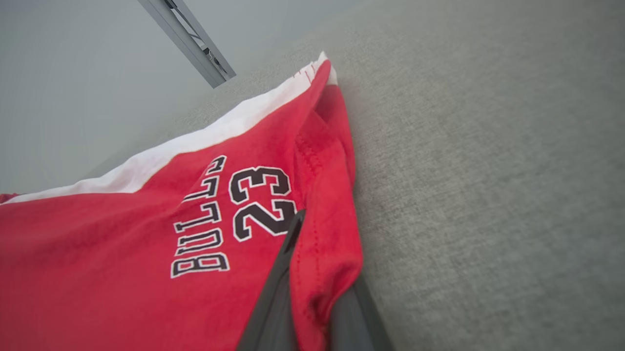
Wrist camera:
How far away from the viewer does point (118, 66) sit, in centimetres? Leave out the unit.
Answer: 54
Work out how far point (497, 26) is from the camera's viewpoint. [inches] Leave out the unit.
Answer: 5
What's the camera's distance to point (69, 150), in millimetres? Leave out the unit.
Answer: 687
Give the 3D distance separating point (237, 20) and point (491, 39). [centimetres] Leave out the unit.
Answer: 55
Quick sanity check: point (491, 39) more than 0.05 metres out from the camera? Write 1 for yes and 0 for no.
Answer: 1
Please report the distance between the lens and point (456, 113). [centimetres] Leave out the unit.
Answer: 11
